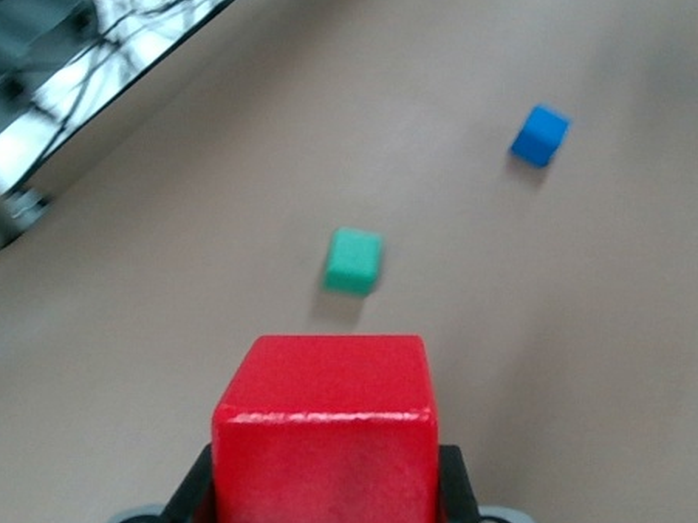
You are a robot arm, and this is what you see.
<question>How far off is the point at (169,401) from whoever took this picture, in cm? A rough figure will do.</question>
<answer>57 centimeters.</answer>
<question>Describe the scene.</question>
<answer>A glossy red block sits between the dark gripper fingers at the bottom of the view. A green block and a blue block rest on a plain beige-grey surface beyond it. In the upper left corner there is a bright, dark-edged area with thin dark lines that look like cables.</answer>
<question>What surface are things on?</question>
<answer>A plain, smooth beige-grey surface</answer>
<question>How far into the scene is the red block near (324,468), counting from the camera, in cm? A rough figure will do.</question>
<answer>13 centimeters.</answer>
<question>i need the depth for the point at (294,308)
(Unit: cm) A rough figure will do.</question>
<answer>63 centimeters.</answer>
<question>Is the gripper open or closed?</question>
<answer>The gripper looks closed around an object, with a dark finger on either side of it.</answer>
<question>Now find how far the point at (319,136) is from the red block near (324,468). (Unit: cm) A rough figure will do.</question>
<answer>64 centimeters.</answer>
